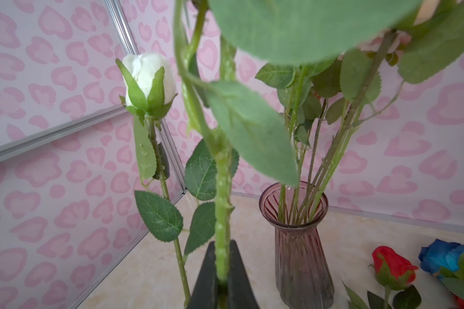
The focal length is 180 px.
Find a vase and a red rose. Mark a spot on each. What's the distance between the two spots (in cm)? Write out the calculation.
Vase: pixel (302, 272), depth ≈ 28.5 cm
Red rose: pixel (395, 269), depth ≈ 31.1 cm
Gap in the image plane ≈ 17.4 cm
Depth gap = 31.1 - 28.5 = 2.6 cm
Distance = √(gap in the image plane² + depth gap²) = √(17.4² + 2.6²) = 17.6 cm
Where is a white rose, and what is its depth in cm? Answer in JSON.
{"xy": [142, 65], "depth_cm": 16.0}
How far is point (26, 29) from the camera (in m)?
0.453
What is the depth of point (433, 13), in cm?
10.4
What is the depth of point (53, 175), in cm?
49.6
